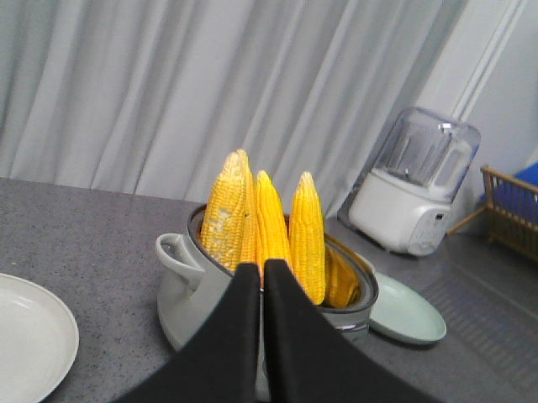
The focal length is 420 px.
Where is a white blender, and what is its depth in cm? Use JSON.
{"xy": [402, 203], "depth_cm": 100.7}
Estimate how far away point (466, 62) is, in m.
1.16
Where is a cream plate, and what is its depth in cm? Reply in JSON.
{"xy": [38, 325], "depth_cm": 41.9}
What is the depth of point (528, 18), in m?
1.20
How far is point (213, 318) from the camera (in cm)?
8.5
